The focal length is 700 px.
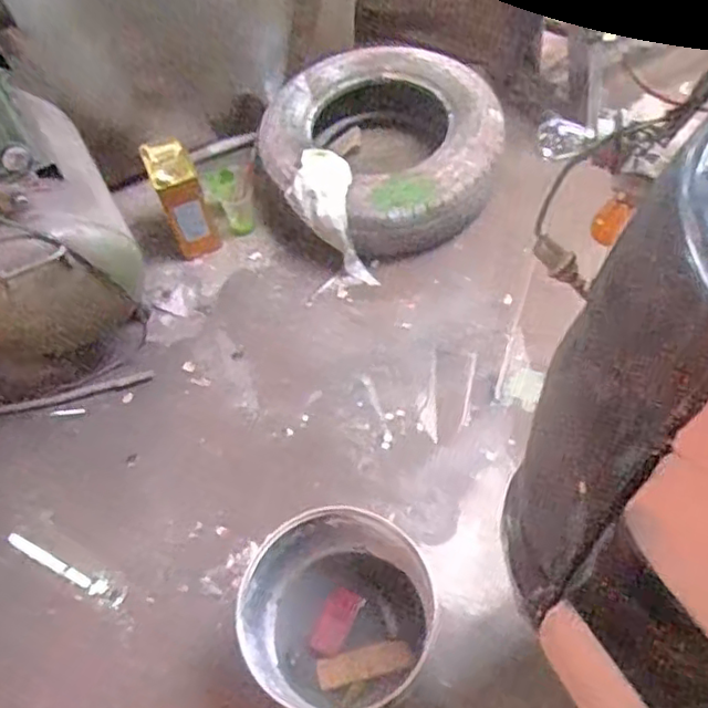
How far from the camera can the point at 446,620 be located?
1.284m

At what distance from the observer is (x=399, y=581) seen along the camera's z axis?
3.982ft

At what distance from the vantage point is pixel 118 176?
1.883m

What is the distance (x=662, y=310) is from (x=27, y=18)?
1714 mm

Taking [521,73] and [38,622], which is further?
[521,73]

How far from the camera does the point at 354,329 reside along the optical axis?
66.26 inches

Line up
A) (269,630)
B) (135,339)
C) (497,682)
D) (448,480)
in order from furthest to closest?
(135,339), (448,480), (497,682), (269,630)

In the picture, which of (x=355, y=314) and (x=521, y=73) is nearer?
(x=355, y=314)

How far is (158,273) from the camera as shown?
1753 millimetres

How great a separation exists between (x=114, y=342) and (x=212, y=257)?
349 millimetres

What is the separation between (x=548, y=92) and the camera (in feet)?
6.584

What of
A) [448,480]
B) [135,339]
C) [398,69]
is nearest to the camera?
[448,480]

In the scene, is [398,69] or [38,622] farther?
[398,69]

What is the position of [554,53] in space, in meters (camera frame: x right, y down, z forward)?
(0.564, -0.844, 1.974)

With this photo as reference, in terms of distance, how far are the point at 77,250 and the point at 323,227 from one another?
565mm

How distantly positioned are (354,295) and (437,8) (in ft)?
2.951

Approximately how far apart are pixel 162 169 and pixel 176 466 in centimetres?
72.1

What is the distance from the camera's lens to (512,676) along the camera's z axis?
1.264 meters

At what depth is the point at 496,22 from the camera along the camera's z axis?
1969 millimetres

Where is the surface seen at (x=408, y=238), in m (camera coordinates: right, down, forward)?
(0.133, -0.280, 1.701)

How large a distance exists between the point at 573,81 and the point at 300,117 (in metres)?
0.700

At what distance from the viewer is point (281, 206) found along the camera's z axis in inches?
71.84

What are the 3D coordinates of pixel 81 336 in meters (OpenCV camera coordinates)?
(-0.604, -0.038, 1.555)
